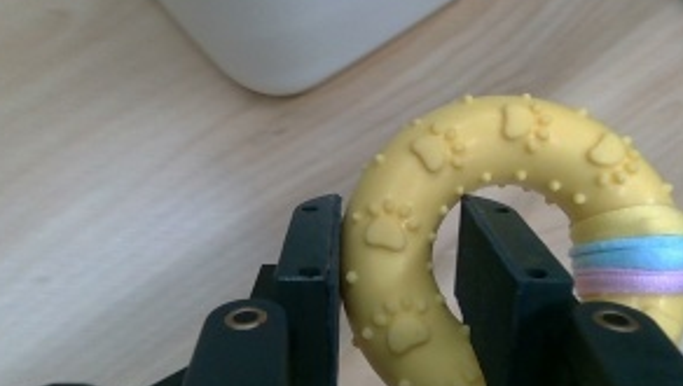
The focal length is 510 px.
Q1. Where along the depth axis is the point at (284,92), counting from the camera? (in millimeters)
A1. 236 millimeters or so.

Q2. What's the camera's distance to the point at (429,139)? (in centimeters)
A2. 9.4 centimeters from the camera.

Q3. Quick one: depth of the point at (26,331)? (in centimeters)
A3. Approximately 19.6 centimeters.

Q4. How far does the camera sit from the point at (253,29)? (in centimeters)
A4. 19.1 centimeters.

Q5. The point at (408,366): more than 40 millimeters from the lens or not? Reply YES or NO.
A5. YES

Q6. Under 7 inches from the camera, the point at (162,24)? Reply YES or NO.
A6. NO

